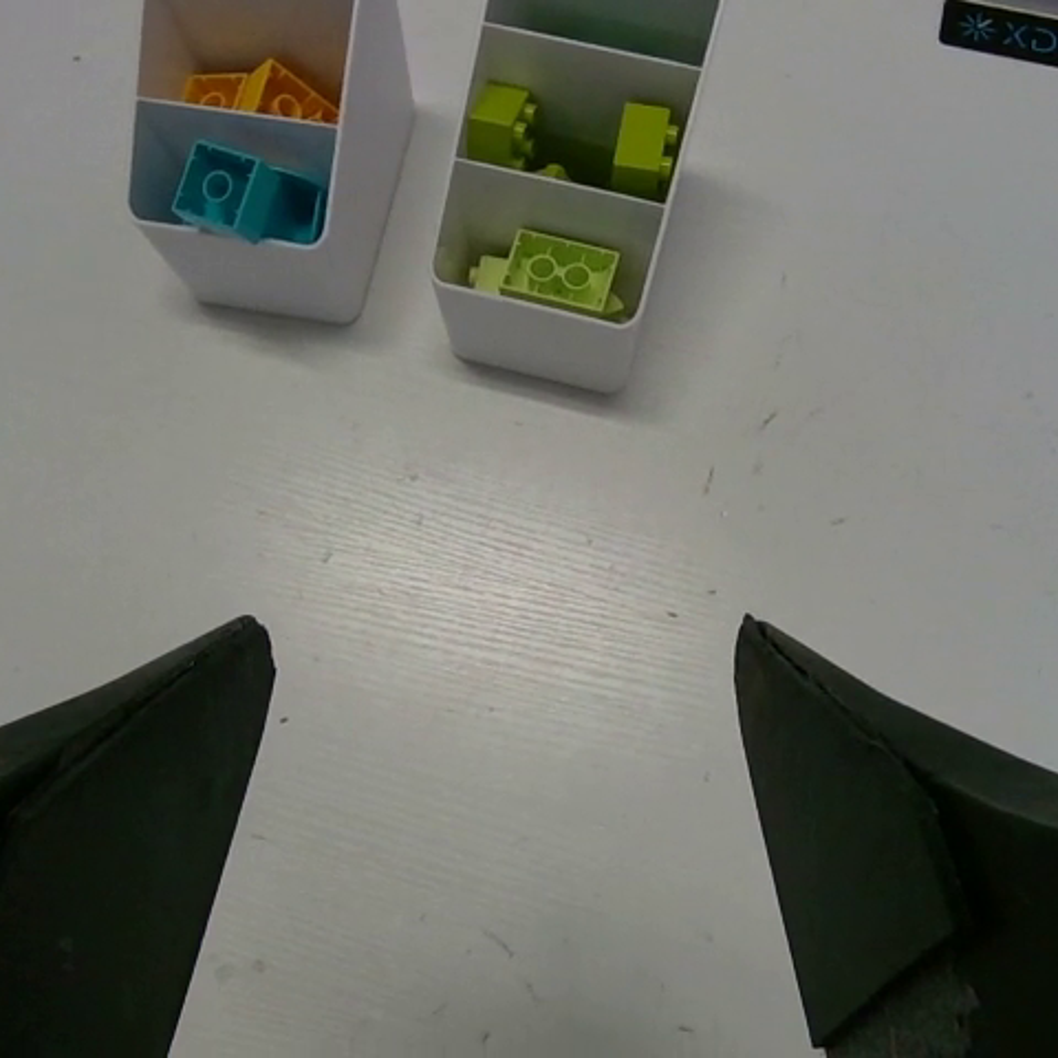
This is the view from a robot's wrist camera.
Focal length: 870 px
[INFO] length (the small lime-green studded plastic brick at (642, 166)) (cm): 3.6
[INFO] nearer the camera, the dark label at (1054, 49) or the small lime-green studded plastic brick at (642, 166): small lime-green studded plastic brick
